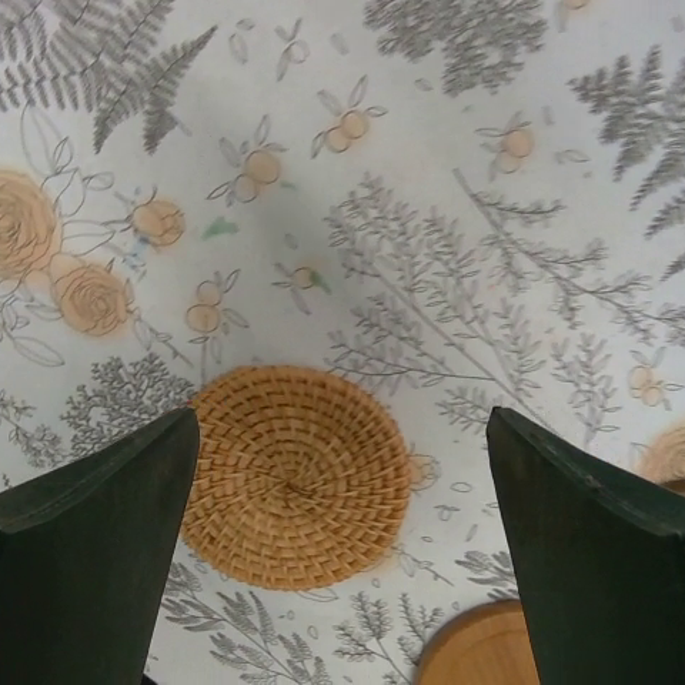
Give the lateral move that would center the gripper on the wood coaster seen at column 481, row 648.
(a) left: 6.0 centimeters
(b) right: 6.0 centimeters
Answer: b
For this frame, decide whether the end effector is aligned with the woven rattan coaster seen at column 300, row 493 to within 3.7 centimeters.
(a) Yes
(b) No
Answer: b
Estimate how much forward motion is left before the fingertips draw even with the woven rattan coaster seen at column 300, row 493. In centimeters, please.
Answer: 2.0 centimeters
How far does the camera sit from the wood coaster seen at column 481, row 648?
(a) 24.4 centimeters
(b) 50.8 centimeters
(c) 11.7 centimeters
(d) 5.6 centimeters
Answer: a
